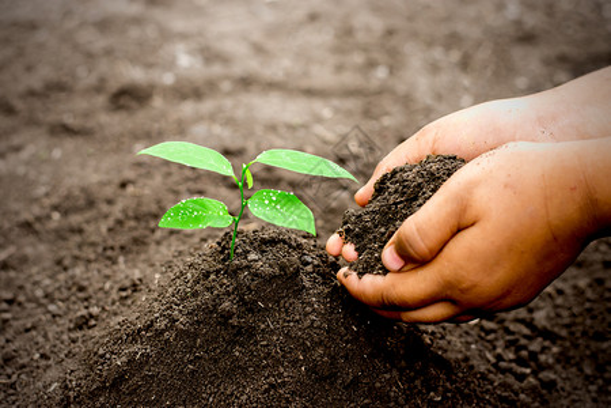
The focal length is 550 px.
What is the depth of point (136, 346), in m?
0.263
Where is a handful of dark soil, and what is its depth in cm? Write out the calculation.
Location: (393, 208)
Endpoints: (350, 268), (441, 155)
Size in pixels = √((441 - 350)² + (268 - 155)²) = 145 px
Real size ≈ 6.9 cm
Depth = focal length × real size / size in pixels = 550 × 6.9 / 145 = 26.2 cm
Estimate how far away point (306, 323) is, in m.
0.257
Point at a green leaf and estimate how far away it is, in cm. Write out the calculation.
Location: (302, 163)
Endpoints: (260, 154), (356, 180)
Size in pixels = √((356 - 260)² + (180 - 154)²) = 99 px
Real size ≈ 4.1 cm
Depth = focal length × real size / size in pixels = 550 × 4.1 / 99 = 22.8 cm
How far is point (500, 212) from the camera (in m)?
0.218
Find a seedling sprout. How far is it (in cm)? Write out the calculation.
Location: (255, 201)
Endpoints: (139, 153), (356, 180)
Size in pixels = √((356 - 139)² + (180 - 153)²) = 219 px
Real size ≈ 9.3 cm
Depth = focal length × real size / size in pixels = 550 × 9.3 / 219 = 23.4 cm
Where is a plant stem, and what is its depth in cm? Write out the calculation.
Location: (242, 208)
Endpoints: (230, 261), (245, 165)
Size in pixels = √((245 - 230)² + (261 - 165)²) = 97 px
Real size ≈ 4.5 cm
Depth = focal length × real size / size in pixels = 550 × 4.5 / 97 = 25.5 cm
